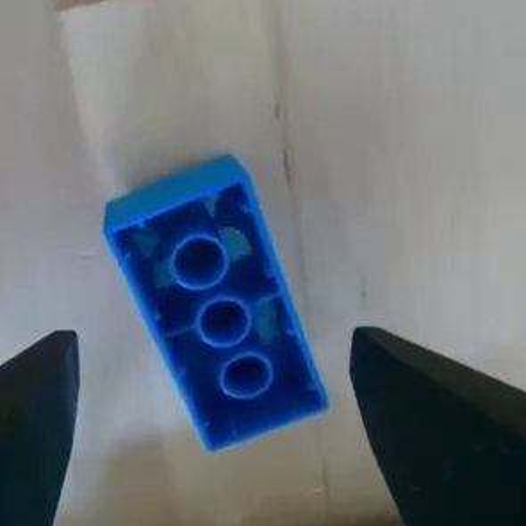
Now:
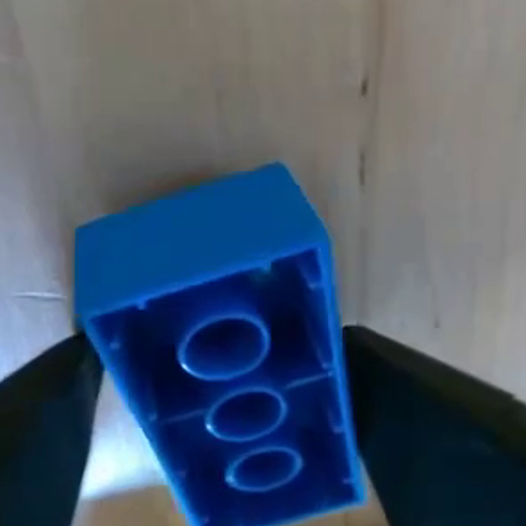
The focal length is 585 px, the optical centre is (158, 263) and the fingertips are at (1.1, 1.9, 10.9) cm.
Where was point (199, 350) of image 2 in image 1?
[184, 267]
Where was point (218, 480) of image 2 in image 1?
[213, 386]
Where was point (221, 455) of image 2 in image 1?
[212, 361]
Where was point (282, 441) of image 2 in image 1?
[254, 348]
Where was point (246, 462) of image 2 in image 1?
[231, 368]
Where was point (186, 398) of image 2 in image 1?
[180, 316]
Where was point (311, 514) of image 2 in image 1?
[287, 423]
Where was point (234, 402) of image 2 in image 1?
[213, 309]
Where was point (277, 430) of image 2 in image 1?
[248, 336]
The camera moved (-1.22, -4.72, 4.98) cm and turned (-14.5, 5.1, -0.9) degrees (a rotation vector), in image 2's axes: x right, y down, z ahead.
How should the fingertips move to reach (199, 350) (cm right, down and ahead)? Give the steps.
In image 1: (184, 267)
Lens distortion: small
Without the rotation = (184, 267) rotated by (14.5, -5.1, 0.9) degrees = (133, 116)
Parallax in y = 116 - 350 = -234 px
Pixels from centre = 116 - 263 = -147 px
Depth = (focal length · move down - pixels from centre · move ahead) / parallax = (585 · (-4.72) - (-147) · 4.98) / (-234) = (-2761.2 - (-732.06)) / (-234) = -2029.14 / (-234) = 8.7 cm
Right of the camera = (x - centre x) · depth / focal length = (199 - 158) · 8.7 / 585 = 0.6 cm
Down from the camera = (y - centre y) · depth / focal length = (350 - 263) · 8.7 / 585 = 1.3 cm
Offset = (right, down, depth) - fingertips = (0.6, 1.3, 8.7) - (1.1, 1.9, 10.9) = (-0.5, -0.6, -2.2) cm
Would the fingertips close on that exact spot? maybe
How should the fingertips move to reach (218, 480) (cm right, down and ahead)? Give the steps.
In image 1: (213, 386)
Lens distortion: small
Without the rotation = (213, 386) rotated by (14.5, -5.1, 0.9) degrees = (159, 236)
Parallax in y = 236 - 480 = -244 px
Pixels from centre = 236 - 263 = -27 px
Depth = (focal length · move down - pixels from centre · move ahead) / parallax = (585 · (-4.72) - (-27) · 4.98) / (-244) = (-2761.2 - (-134.46)) / (-244) = -2626.74 / (-244) = 10.8 cm
Right of the camera = (x - centre x) · depth / focal length = (218 - 158) · 10.8 / 585 = 1.1 cm
Down from the camera = (y - centre y) · depth / focal length = (480 - 263) · 10.8 / 585 = 4.0 cm
Offset = (right, down, depth) - fingertips = (1.1, 4.0, 10.8) - (1.1, 1.9, 10.9) = (0.0, 2.1, -0.1) cm
Would the fingertips close on that exact spot? no
